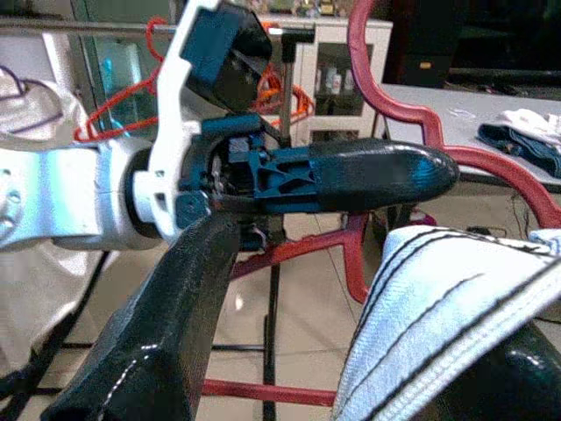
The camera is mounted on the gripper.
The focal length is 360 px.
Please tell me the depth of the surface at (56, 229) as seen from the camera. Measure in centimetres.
17.4
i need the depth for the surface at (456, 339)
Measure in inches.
2.1
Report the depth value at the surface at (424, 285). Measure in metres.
0.065
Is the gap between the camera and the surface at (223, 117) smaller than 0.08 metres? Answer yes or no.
no
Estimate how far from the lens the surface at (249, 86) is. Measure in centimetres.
17.7
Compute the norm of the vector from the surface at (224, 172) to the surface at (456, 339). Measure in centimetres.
11.4
